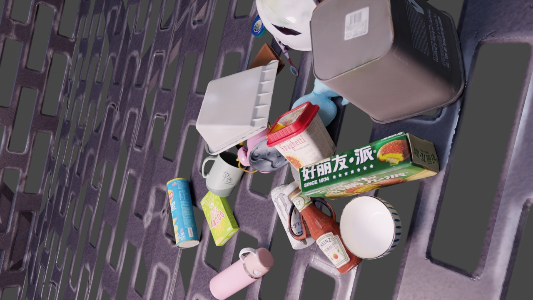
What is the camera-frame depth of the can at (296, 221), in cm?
88.0
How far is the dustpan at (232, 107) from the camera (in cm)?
101.9
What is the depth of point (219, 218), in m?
1.088
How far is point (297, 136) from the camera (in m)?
0.777
